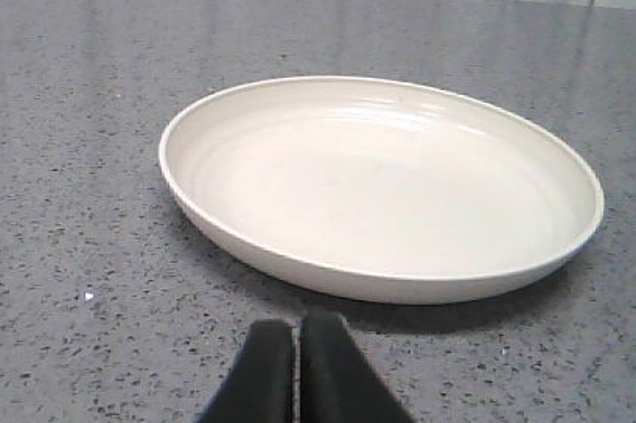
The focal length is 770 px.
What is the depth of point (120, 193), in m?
0.358
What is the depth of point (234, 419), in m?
0.086
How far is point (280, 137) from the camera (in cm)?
40.1
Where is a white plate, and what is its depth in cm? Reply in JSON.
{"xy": [380, 184], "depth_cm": 37.0}
